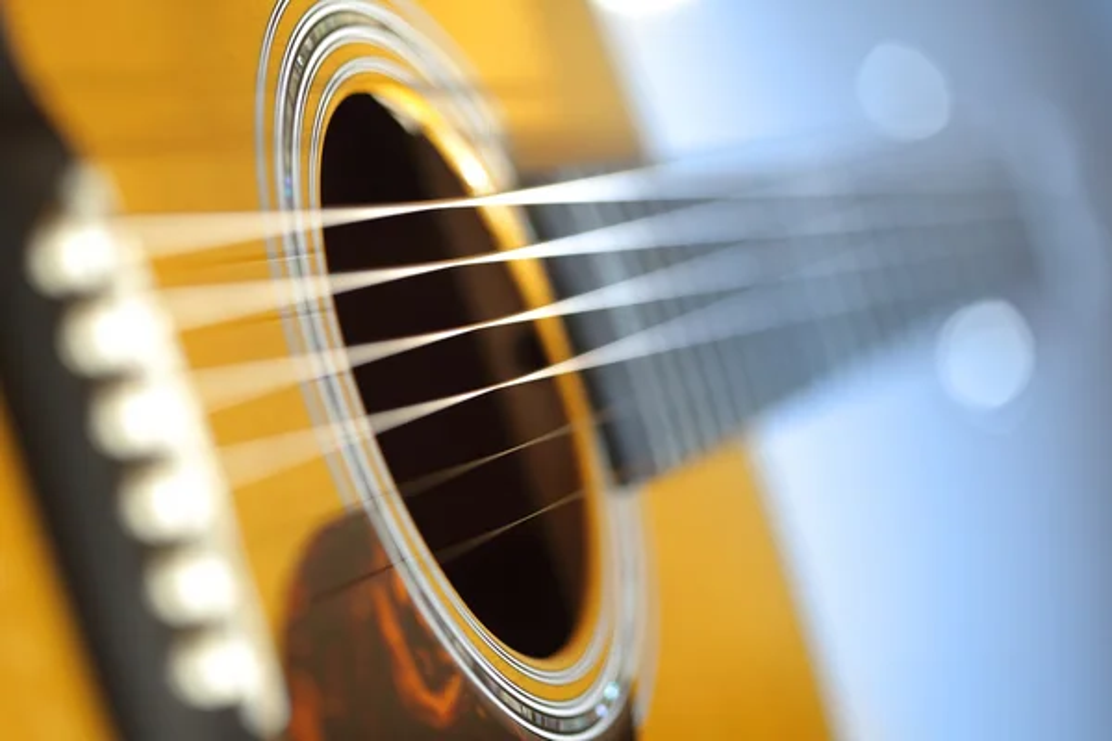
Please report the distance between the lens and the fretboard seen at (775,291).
Measured from the camera, the fretboard seen at (775,291) is 55.9 centimetres away.
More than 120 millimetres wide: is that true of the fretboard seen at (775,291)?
No.
